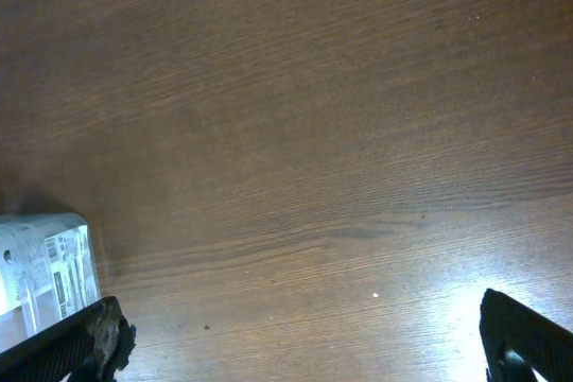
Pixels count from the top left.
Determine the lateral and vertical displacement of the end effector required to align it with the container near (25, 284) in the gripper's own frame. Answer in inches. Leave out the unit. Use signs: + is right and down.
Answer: -8.6, 4.7
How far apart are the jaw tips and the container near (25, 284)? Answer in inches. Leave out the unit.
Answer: 11.5
